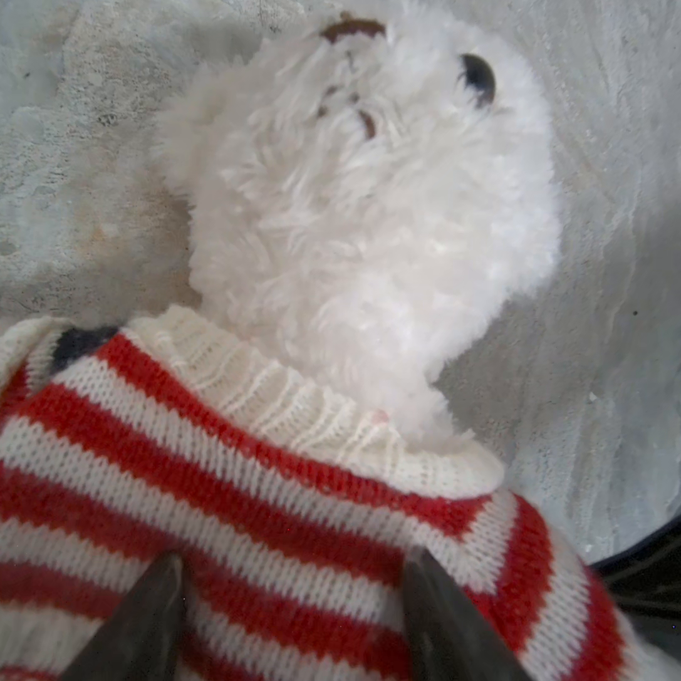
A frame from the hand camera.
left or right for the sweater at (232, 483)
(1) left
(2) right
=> (1)
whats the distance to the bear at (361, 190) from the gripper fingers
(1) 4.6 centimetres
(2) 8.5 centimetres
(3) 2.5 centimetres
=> (2)
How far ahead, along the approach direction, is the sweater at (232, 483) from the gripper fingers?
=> 0.7 centimetres
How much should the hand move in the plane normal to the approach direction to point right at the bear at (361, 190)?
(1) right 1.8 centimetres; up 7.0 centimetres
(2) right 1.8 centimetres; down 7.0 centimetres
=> (1)
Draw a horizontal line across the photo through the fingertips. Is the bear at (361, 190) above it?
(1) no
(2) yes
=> (2)
